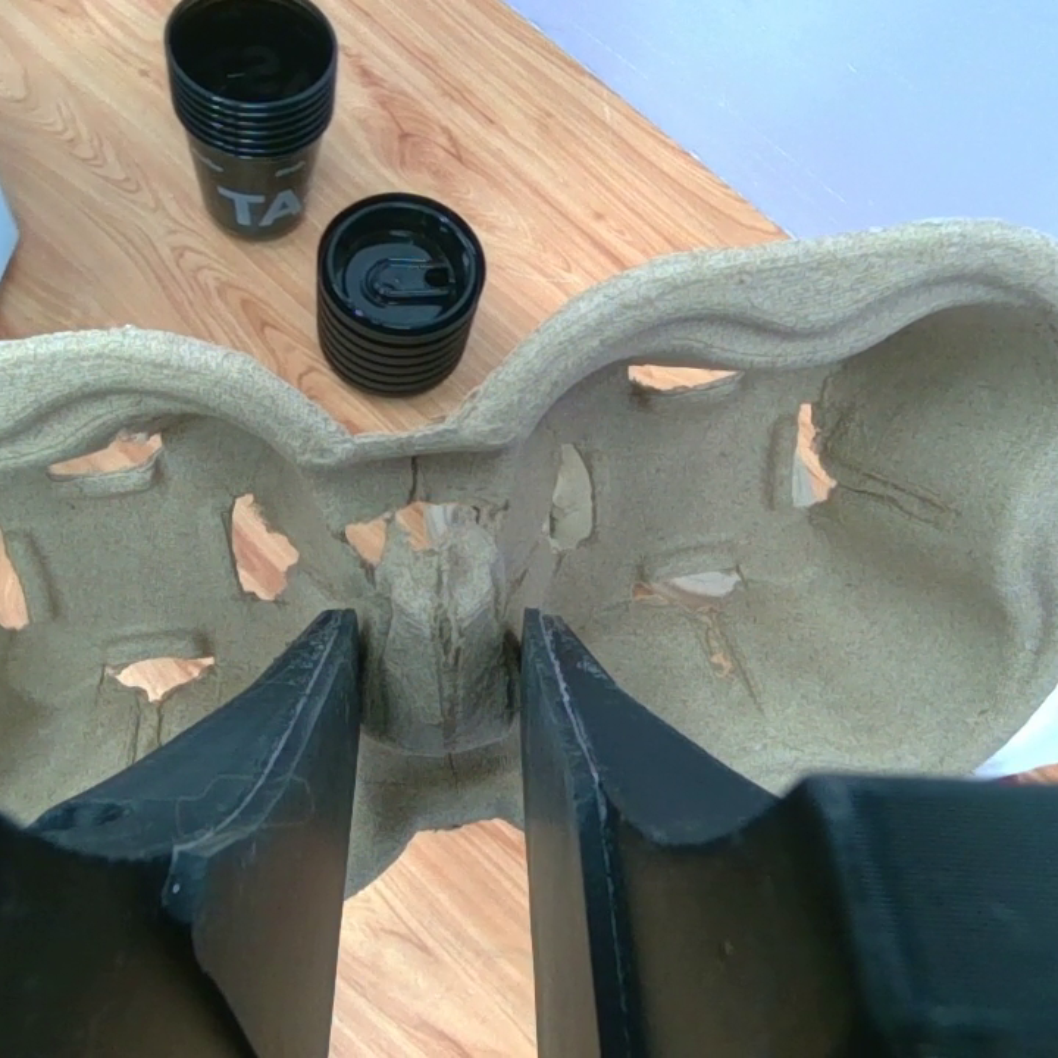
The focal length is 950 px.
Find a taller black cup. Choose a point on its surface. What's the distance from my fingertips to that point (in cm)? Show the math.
Where the fingertips would meet: pixel (430, 635), depth ≈ 14.9 cm
Taller black cup: pixel (247, 46), depth ≈ 52.5 cm
Forward = object depth - fingertip depth = 52.5 - 14.9 = 37.6 cm
Right of the fingertips ≈ -10.4 cm
Down from the fingertips ≈ -28.4 cm
Total distance = √(forward² + right² + down²) = √(37.6² + (-10.4)² + (-28.4)²) = 48.3 cm
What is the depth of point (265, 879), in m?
0.069
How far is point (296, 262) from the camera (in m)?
0.599
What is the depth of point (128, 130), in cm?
61.5
